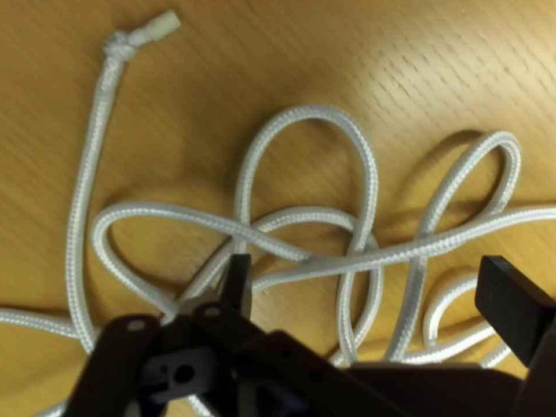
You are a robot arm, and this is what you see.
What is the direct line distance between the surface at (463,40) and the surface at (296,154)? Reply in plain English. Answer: Straight line: 80 mm.
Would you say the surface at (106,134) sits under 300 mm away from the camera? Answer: yep
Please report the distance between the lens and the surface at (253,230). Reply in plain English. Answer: Close to 181 mm.
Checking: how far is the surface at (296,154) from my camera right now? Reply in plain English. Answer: 179 mm.
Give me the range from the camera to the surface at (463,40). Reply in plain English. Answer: The surface at (463,40) sits about 169 mm away.
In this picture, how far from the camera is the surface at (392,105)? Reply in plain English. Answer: Roughly 175 mm from the viewpoint.
